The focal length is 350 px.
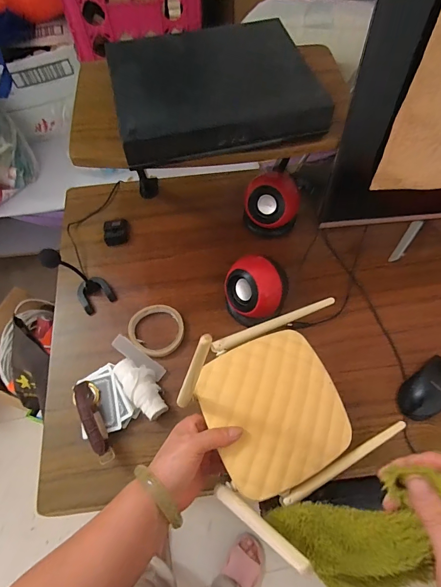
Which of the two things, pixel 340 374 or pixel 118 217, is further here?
pixel 118 217

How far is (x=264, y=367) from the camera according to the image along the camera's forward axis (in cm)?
43.6

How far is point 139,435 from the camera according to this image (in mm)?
530

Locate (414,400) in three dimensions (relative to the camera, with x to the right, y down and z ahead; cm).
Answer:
(29.6, 16.3, 53.5)

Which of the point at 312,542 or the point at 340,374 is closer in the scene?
the point at 312,542

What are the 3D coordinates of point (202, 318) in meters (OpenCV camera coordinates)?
(-0.032, 0.043, 0.609)

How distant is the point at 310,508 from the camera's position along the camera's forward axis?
35.7 centimetres

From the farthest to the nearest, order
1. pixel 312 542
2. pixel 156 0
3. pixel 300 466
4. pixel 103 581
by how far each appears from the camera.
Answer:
pixel 156 0 > pixel 300 466 > pixel 312 542 > pixel 103 581

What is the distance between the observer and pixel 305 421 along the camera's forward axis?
1.388 ft

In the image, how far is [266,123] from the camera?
43.3 centimetres

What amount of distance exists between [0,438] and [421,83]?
1.500 m

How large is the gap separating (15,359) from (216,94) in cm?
71.6

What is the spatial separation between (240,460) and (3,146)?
0.950 meters

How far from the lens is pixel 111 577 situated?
1.008ft

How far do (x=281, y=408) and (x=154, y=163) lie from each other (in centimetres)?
33.4

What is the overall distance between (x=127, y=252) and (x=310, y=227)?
0.359 metres

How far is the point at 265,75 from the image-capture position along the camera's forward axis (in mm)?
462

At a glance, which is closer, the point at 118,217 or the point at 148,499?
the point at 148,499

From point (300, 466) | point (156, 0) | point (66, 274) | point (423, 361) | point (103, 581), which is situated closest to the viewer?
point (103, 581)

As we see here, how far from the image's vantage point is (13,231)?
1.498 meters

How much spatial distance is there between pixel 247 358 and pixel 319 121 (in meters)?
0.307

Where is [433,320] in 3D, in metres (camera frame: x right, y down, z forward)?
(0.367, 0.047, 0.607)

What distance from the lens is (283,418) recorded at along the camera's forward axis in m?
0.417
